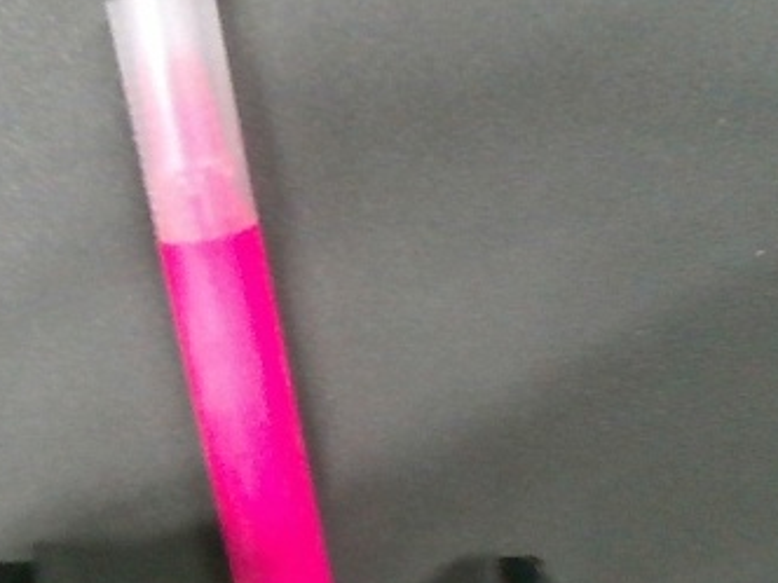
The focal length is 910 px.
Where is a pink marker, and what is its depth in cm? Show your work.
Position in the image: (167, 31)
Edges: (193, 398), (290, 378)
Apparent size = sqrt((290 - 193)^2 + (398 - 378)^2) = 99 px
Actual size ≈ 1.5 cm
Depth = focal length * actual size / apparent size = 910 * 1.5 / 99 = 13.8 cm
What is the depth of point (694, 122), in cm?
14.8
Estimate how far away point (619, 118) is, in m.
0.147
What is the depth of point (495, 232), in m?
0.150
